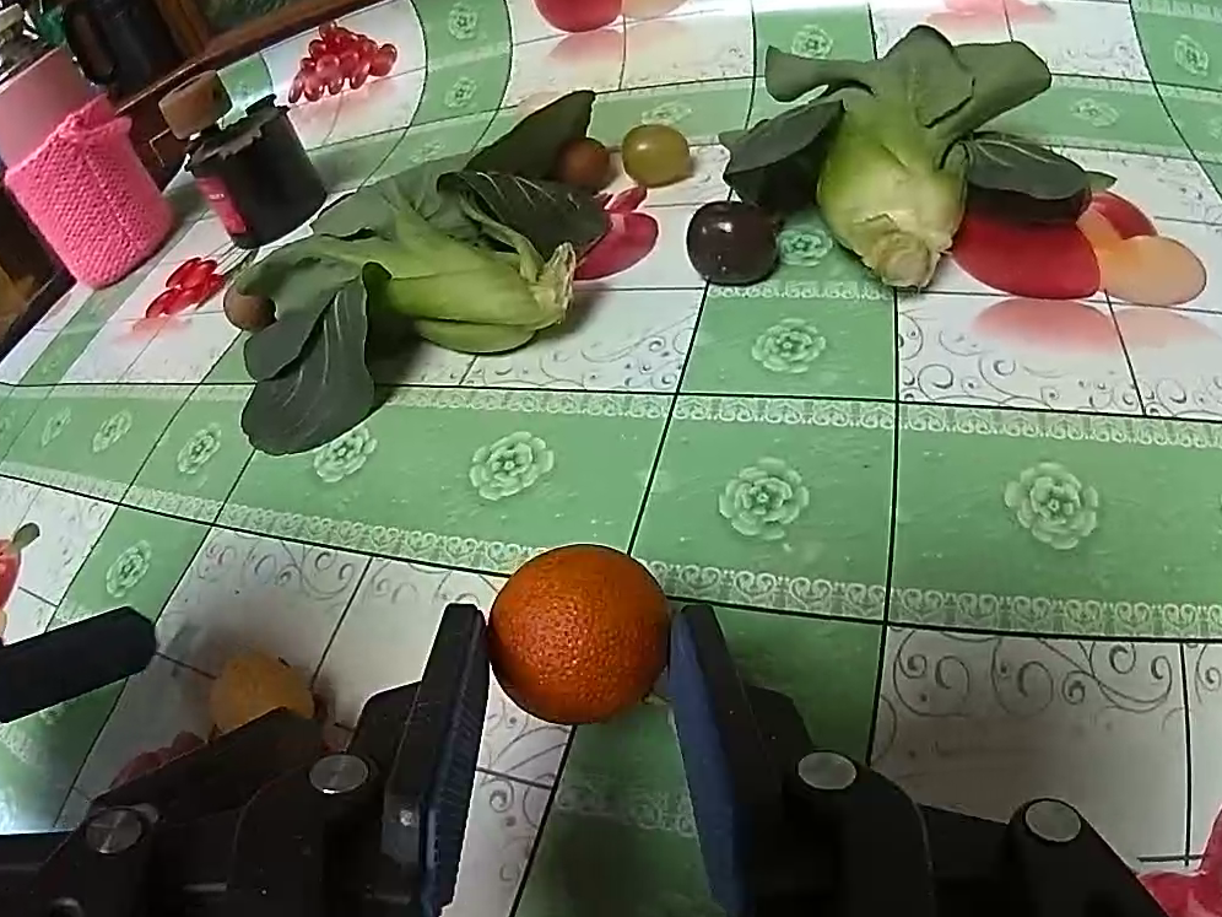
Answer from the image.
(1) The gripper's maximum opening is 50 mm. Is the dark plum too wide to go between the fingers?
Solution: no
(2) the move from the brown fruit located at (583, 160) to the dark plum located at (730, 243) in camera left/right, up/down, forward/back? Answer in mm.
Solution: 42 mm to the right; 48 mm down; 60 mm back
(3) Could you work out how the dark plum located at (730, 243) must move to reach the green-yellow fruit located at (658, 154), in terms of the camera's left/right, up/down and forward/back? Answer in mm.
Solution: 14 mm to the left; 48 mm up; 51 mm forward
